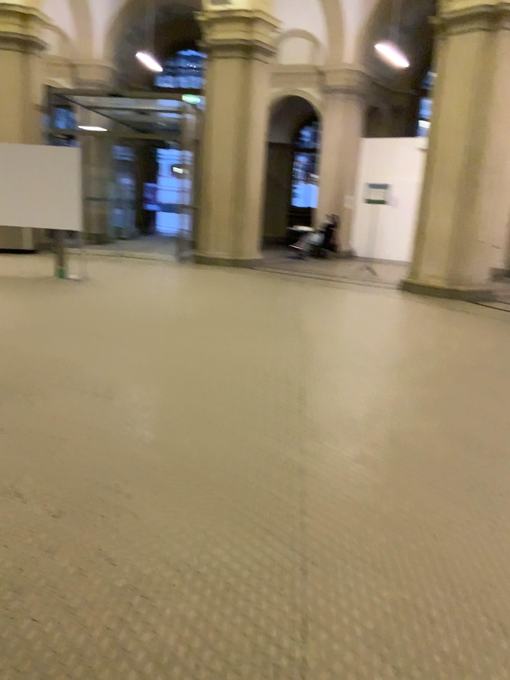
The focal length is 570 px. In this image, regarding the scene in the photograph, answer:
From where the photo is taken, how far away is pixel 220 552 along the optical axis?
2195mm

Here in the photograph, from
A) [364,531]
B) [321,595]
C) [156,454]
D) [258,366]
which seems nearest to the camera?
[321,595]

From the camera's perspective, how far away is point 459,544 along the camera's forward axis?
2348 mm

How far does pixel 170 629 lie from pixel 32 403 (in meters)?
2.18

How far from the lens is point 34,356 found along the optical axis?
4531 mm

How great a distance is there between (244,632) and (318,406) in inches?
85.2

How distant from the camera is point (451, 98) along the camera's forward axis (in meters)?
3.17

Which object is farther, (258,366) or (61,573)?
(258,366)

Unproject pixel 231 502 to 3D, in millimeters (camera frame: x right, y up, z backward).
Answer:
(-104, -772, -2574)

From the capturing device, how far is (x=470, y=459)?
10.4 feet

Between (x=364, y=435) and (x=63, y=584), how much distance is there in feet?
6.47

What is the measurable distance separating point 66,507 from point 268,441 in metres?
1.22

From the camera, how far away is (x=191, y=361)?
15.5 feet

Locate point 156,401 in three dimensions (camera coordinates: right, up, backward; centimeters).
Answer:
(-65, -46, -380)

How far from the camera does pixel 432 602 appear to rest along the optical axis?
1994mm

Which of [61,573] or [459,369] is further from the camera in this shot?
[459,369]

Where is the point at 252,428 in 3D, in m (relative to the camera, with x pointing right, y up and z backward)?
(-0.01, -0.58, -3.45)

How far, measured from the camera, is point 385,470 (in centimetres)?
297

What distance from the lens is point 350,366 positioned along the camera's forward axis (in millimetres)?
4801

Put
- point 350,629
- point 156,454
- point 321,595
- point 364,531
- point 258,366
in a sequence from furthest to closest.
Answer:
point 258,366
point 156,454
point 364,531
point 321,595
point 350,629

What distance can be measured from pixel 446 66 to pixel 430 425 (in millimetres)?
2125

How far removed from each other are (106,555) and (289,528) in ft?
2.47

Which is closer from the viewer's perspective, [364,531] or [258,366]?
[364,531]
